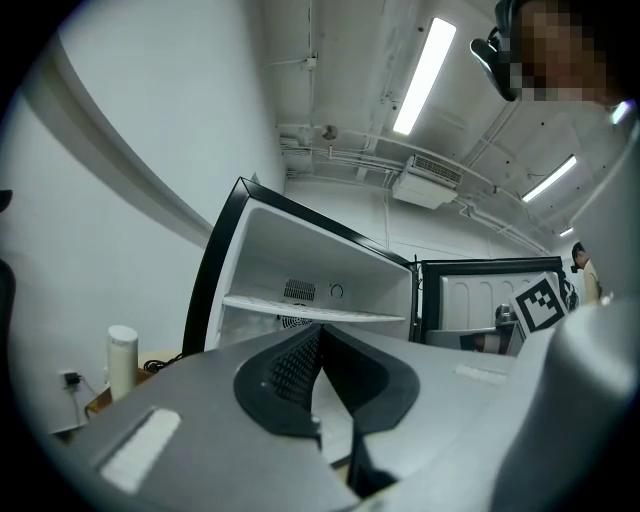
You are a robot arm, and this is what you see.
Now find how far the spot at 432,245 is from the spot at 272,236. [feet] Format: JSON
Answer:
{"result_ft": 8.6}
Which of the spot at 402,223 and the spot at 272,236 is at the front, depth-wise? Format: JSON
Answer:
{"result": "spot at 272,236"}
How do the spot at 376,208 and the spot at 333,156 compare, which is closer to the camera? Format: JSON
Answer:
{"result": "spot at 333,156"}
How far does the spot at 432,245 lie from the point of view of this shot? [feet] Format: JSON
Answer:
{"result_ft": 6.9}
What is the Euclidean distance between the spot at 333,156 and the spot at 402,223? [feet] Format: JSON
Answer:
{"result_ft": 4.7}
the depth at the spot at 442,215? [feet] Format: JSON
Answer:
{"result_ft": 7.4}
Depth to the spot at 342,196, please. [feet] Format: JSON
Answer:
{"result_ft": 7.2}
